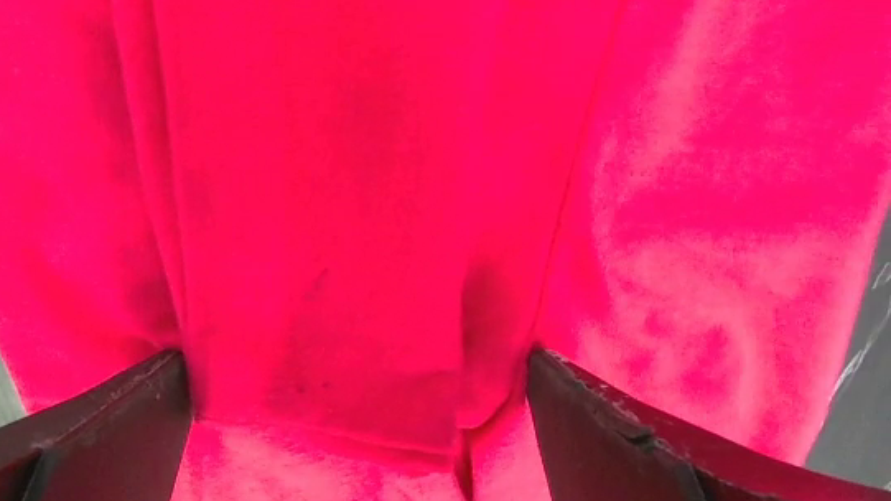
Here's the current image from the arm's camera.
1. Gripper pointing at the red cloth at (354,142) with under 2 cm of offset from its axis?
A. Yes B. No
B
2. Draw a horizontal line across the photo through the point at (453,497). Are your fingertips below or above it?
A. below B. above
B
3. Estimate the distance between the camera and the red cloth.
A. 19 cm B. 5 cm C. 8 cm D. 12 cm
D
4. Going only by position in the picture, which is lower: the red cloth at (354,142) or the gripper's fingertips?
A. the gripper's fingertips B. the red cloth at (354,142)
A
